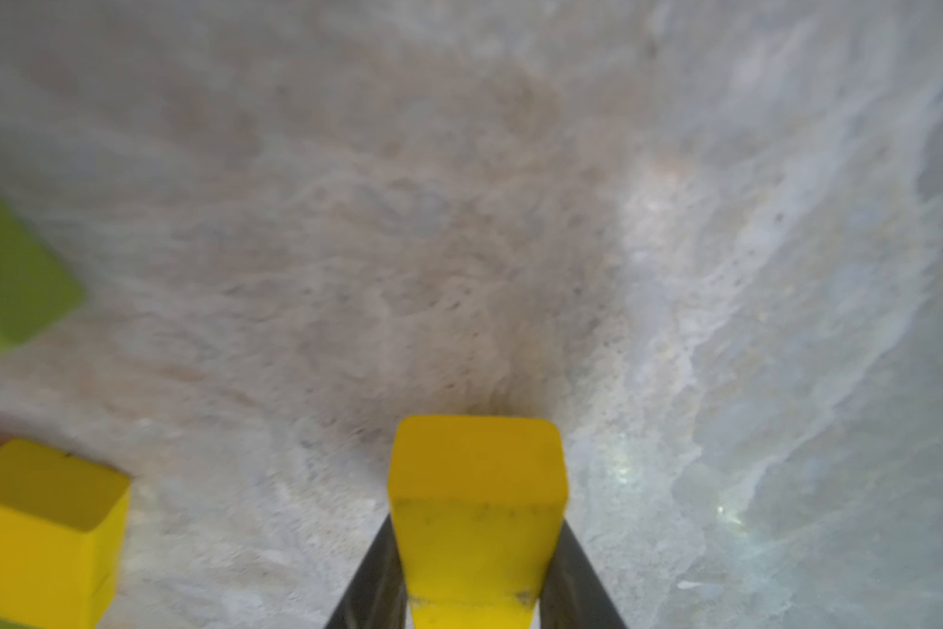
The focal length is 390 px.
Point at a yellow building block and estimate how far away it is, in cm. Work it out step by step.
Pixel: (486, 530)
Endpoints: (393, 522), (562, 522)
Size in the image = 562 − 393 = 169 px
Physical size ≈ 3.0 cm
Distance = focal length × physical size / size in the image = 390 × 3.0 / 169 = 6.9 cm
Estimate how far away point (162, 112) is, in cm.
5.6
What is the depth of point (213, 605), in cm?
16.1
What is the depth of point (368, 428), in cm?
9.2
